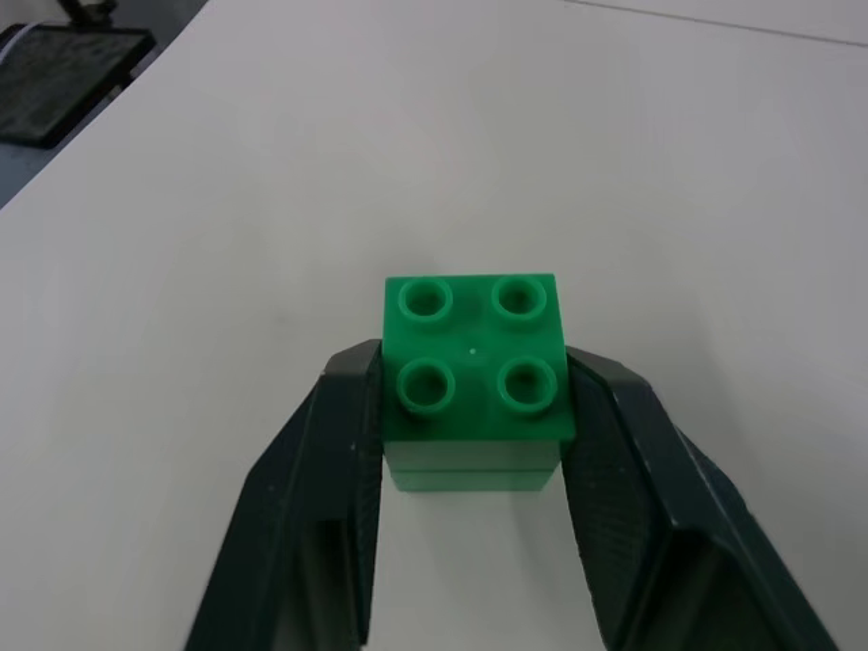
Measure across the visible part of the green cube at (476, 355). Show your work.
Physical size ~ 4.0 cm
Opposite edges: (475, 277), (479, 488)
Size in pixels = sqrt((479 - 475)**2 + (488 - 277)**2) = 211 px
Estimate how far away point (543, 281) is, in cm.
9.6
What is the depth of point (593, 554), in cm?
7.6
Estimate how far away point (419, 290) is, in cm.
9.7
